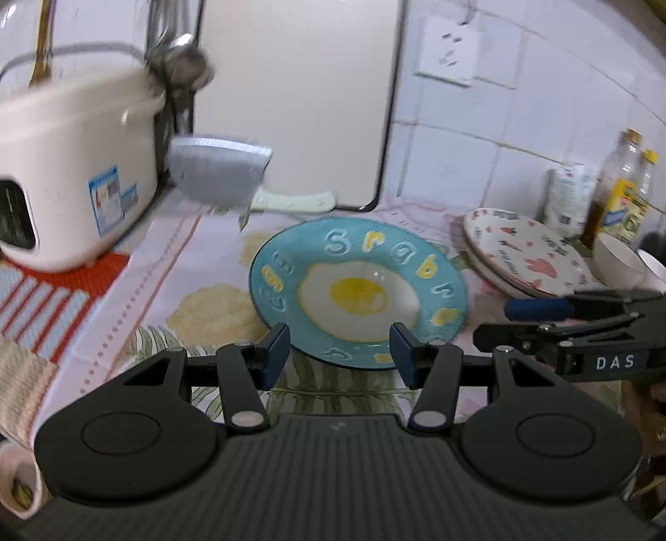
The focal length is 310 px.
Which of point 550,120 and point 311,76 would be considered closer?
point 311,76

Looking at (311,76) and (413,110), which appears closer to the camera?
(311,76)

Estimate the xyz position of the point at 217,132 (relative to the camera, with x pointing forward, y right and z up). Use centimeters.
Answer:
(38.3, -16.0, 17.2)

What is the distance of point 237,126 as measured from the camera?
14.94 inches

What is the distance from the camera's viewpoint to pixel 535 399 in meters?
0.058

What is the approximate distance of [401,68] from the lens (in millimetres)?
370

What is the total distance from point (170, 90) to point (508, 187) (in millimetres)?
549

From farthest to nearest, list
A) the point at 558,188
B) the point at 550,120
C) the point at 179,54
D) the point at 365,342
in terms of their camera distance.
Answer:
the point at 558,188 → the point at 550,120 → the point at 179,54 → the point at 365,342

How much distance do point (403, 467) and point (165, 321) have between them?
252 mm

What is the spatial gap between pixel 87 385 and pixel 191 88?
0.376 meters

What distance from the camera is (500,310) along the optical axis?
29.9 centimetres

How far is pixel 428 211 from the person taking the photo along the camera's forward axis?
18.20 inches

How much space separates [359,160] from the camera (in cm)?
40.2

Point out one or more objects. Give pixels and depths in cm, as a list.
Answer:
- blue egg plate (357, 287): 29.8 cm

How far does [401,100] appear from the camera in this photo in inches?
15.73

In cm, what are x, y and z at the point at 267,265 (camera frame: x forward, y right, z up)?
(28.2, -6.1, -0.8)

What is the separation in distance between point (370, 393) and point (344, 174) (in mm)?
290

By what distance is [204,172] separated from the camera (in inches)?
15.55
